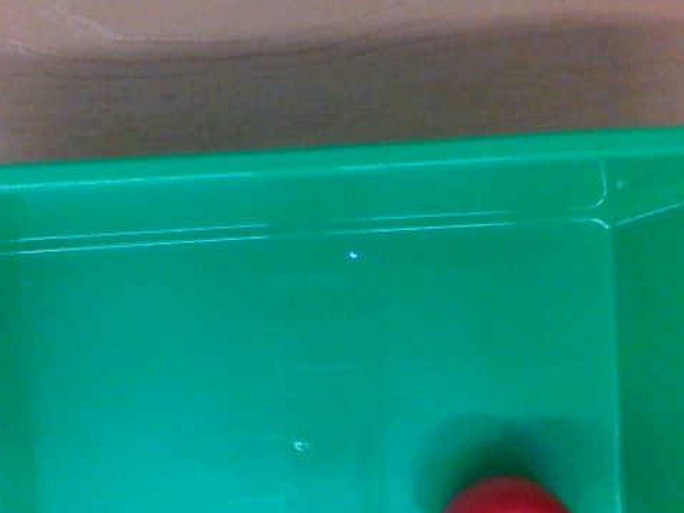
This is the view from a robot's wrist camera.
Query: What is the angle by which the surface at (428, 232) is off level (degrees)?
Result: 8
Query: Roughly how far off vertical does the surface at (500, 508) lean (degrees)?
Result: 28
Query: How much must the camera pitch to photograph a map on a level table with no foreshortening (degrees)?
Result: 3
